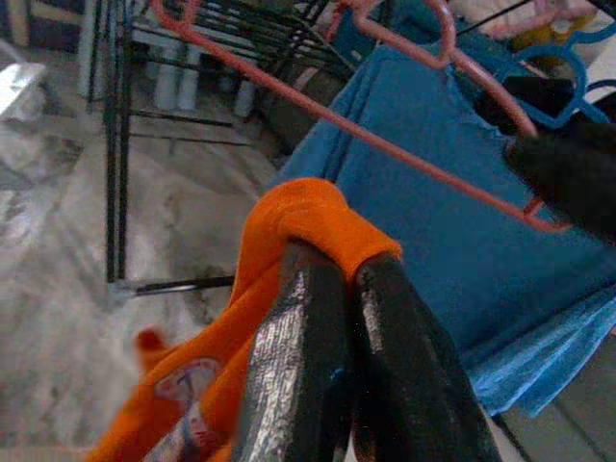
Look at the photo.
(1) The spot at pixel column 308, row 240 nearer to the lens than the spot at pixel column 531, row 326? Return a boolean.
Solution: true
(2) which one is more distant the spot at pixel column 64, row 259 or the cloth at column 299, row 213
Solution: the spot at pixel column 64, row 259
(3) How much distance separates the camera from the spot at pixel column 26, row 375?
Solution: 70.1 cm
